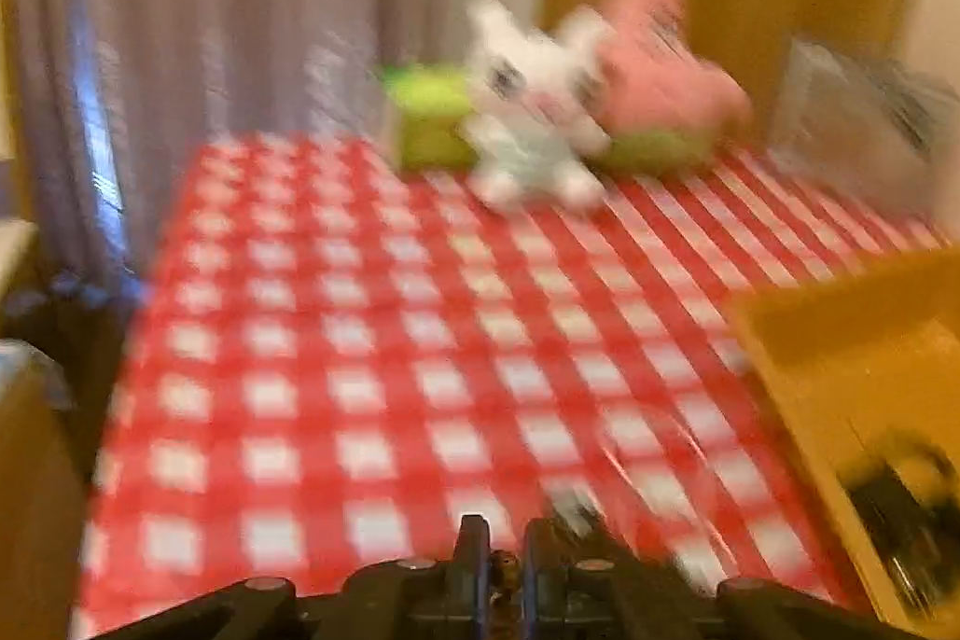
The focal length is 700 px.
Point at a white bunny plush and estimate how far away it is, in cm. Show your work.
Pixel: (535, 85)
Opposite edges: (472, 102), (593, 102)
Apparent span = 593 − 472 = 121 px
Real span ≈ 10.5 cm
Distance from the camera = focal length × real span ÷ apparent span = 700 × 10.5 ÷ 121 = 60.7 cm
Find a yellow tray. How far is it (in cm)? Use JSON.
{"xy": [925, 346], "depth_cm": 46.3}
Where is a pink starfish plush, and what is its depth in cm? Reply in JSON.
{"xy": [660, 85], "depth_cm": 62.1}
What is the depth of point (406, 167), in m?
0.635
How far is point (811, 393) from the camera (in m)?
0.457
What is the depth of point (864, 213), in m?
0.720
